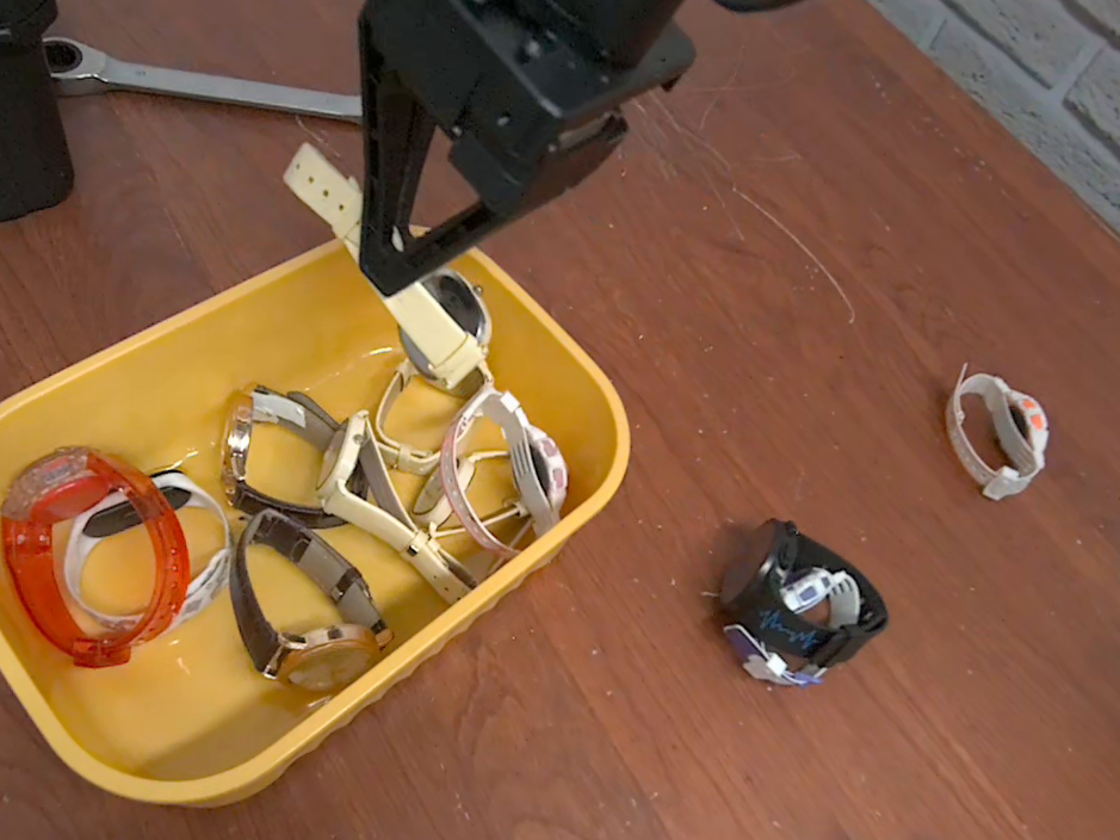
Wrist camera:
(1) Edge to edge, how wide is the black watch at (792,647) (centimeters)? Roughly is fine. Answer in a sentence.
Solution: The width of the black watch at (792,647) is 6 cm.
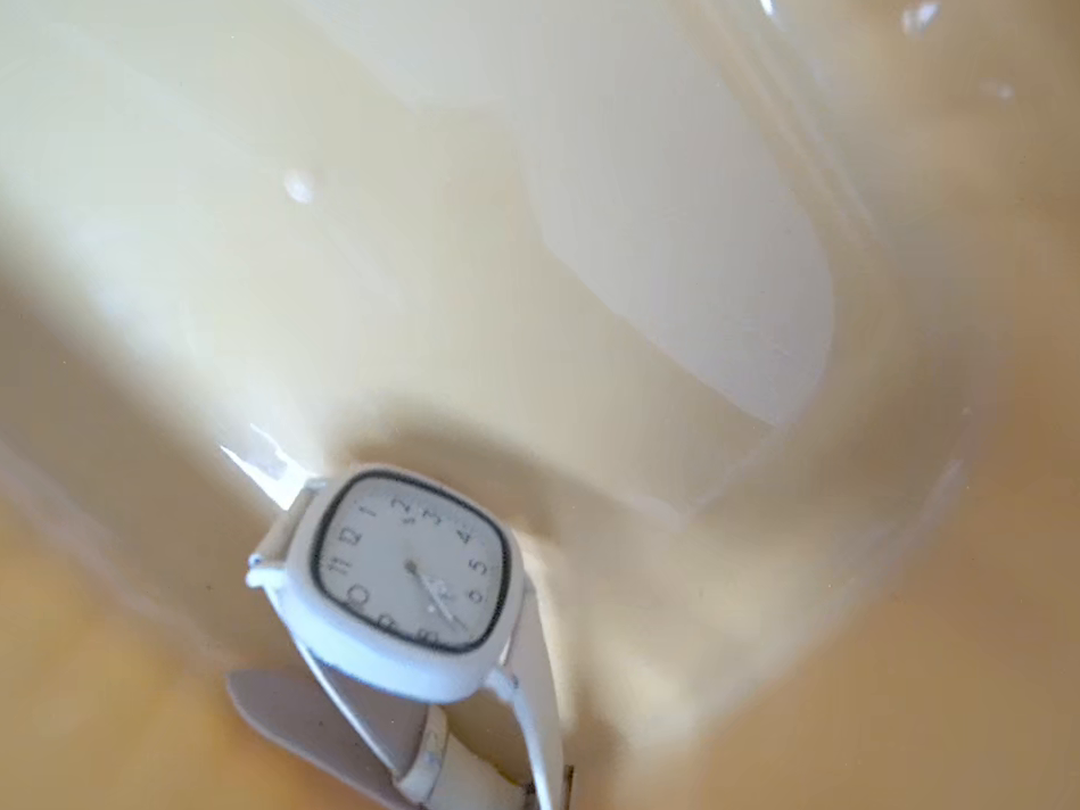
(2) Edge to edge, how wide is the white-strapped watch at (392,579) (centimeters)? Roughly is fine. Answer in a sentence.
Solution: The width of the white-strapped watch at (392,579) is 6 cm.
